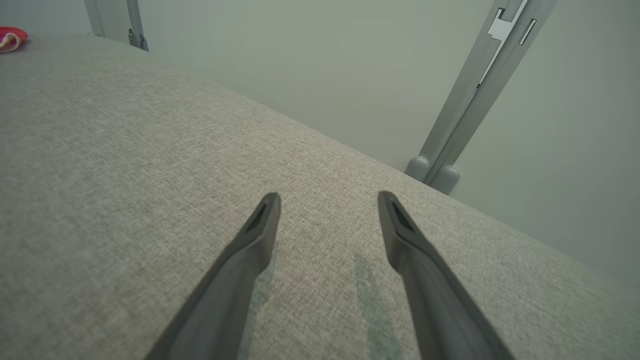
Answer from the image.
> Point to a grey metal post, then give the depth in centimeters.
(470, 105), 40.7 centimetres
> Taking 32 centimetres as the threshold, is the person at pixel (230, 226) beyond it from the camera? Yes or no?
Not in view
